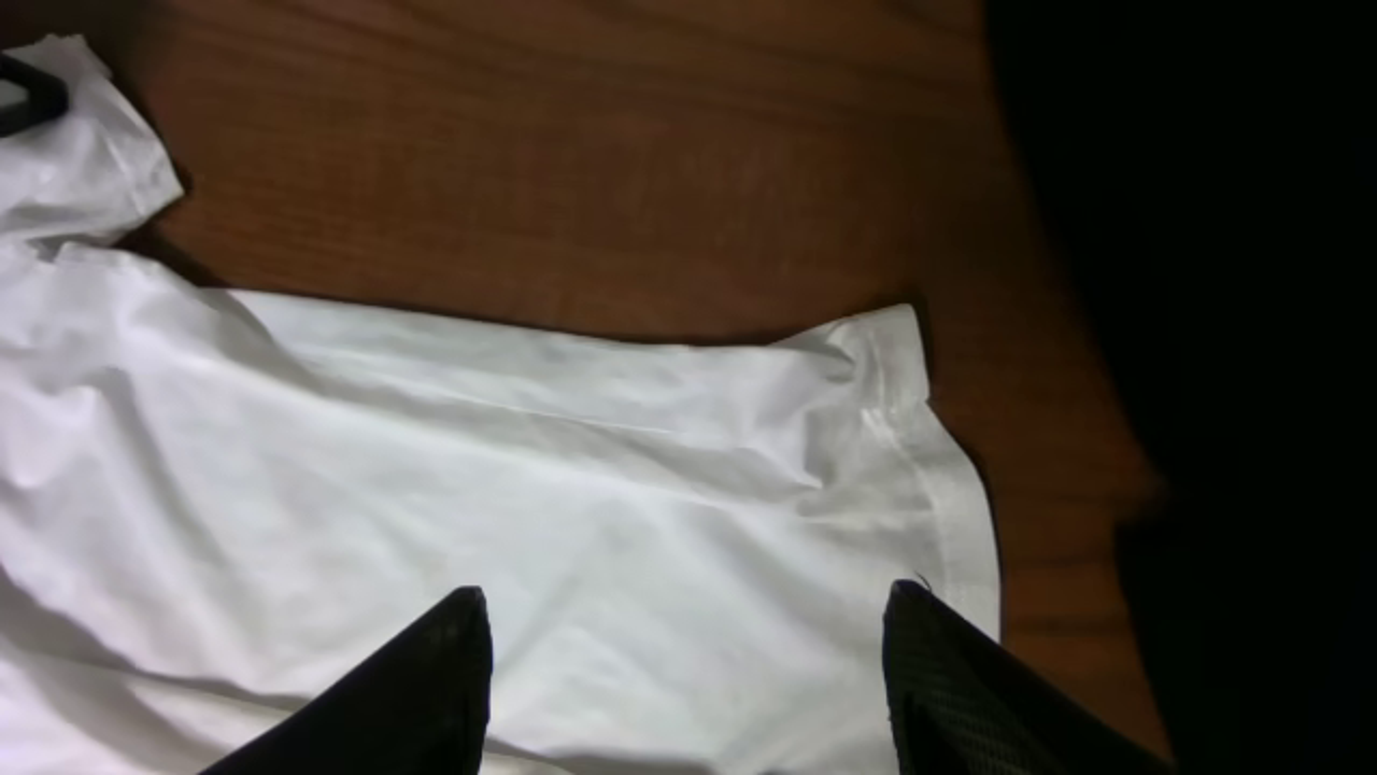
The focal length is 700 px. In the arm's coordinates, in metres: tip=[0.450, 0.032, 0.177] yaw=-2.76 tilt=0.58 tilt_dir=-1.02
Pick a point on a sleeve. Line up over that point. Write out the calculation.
Sleeve: at (89, 179)
Going straight down, the gripper lands at: (737, 539)
Error right in the picture: about -0.293 m
Error up in the picture: about 0.158 m
Picture right, in the arm's axes = (cos(yaw), sin(yaw)) = (cos(-2.76), sin(-2.76)) = (-0.928, -0.372)
Picture up, in the arm's axes = (-sin(yaw), cos(yaw)) = (0.372, -0.928)
Move = error right * picture right + error up * picture up = -0.293 * (-0.928, -0.372) + 0.158 * (0.372, -0.928) = (0.331, -0.038) m
Target = tip + move = (0.450, 0.032) + (0.331, -0.038) = (0.781, -0.006) m
Distance to move = sqrt(0.331^2 + (-0.038)^2) = 0.333 m
Already lined up (within 0.02 m)? 0.333 >= 0.02, so no
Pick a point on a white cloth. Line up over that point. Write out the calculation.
White cloth: at (293, 461)
Going straight down, the gripper lands at: (737, 539)
Error right in the picture: about -0.194 m
Error up in the picture: about 0.030 m
Picture right, in the arm's axes = (cos(yaw), sin(yaw)) = (cos(-2.76), sin(-2.76)) = (-0.928, -0.372)
Picture up, in the arm's axes = (-sin(yaw), cos(yaw)) = (0.372, -0.928)
Move = error right * picture right + error up * picture up = -0.194 * (-0.928, -0.372) + 0.030 * (0.372, -0.928) = (0.191, 0.044) m
Target = tip + move = (0.450, 0.032) + (0.191, 0.044) = (0.641, 0.076) m
Distance to move = sqrt(0.191^2 + 0.044^2) = 0.196 m
Already lined up (within 0.02 m)? 0.196 >= 0.02, so no
